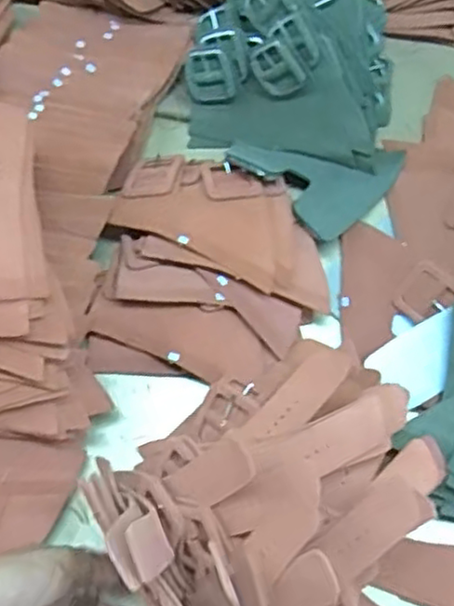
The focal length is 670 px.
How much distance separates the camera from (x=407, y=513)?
41.6 centimetres

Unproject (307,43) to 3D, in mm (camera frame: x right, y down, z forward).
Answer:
(66, -213, 534)

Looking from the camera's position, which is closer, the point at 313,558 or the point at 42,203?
the point at 313,558

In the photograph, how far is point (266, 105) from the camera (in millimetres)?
589

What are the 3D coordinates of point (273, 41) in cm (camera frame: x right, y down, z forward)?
(3.8, -21.8, 54.3)

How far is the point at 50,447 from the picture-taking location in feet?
1.692

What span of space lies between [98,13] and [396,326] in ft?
1.382

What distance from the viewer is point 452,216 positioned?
54.2 cm

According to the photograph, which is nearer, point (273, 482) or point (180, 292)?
point (273, 482)

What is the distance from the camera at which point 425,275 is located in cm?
54.4

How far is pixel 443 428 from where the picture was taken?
0.480 meters

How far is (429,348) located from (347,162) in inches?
7.28

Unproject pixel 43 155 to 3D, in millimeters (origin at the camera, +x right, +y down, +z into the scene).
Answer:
(-149, -120, 553)

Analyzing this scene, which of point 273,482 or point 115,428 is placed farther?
point 115,428

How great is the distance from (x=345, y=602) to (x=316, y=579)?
0.052m

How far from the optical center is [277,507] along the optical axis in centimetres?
41.8

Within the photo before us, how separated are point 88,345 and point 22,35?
312 mm

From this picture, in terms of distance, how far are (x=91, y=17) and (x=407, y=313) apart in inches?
16.44

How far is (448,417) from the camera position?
48.0 centimetres

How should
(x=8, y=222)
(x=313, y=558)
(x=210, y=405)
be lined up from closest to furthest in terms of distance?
(x=313, y=558) < (x=8, y=222) < (x=210, y=405)

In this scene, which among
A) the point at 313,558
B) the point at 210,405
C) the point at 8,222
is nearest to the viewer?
the point at 313,558

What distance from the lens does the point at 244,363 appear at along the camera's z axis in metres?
0.546

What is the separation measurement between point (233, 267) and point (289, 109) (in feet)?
0.533
